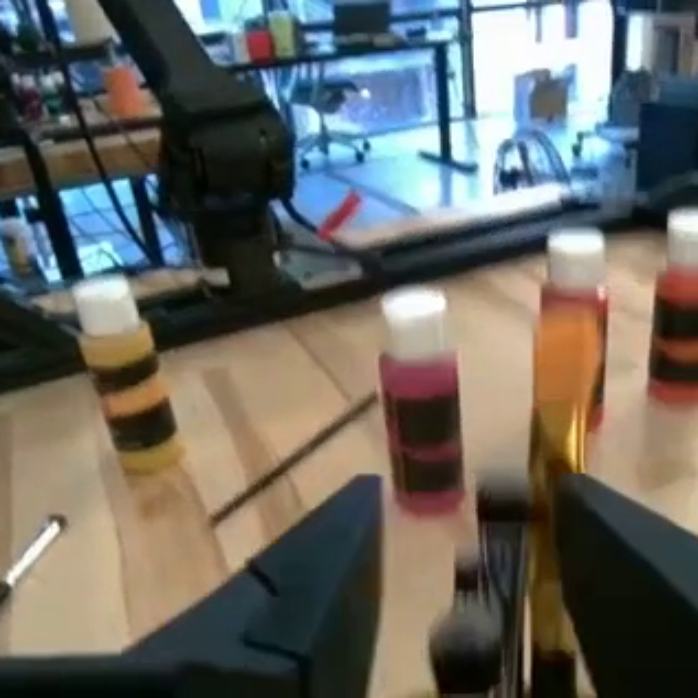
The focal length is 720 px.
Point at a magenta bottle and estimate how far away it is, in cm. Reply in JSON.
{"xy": [417, 360], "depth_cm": 29.2}
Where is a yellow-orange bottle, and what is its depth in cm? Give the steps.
Position in the image: (120, 349)
Opposite edges: (95, 280), (159, 470)
Apparent span = sqrt((159 - 95)^2 + (470 - 280)^2) = 200 px
Physical span: about 10.1 cm
Distance from the camera = focal length * physical span / apparent span = 720 * 10.1 / 200 = 36.4 cm
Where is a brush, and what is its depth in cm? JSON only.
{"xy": [467, 650], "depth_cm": 10.7}
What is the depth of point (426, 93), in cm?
483.7
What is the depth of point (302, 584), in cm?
7.0
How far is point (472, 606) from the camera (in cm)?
11.1
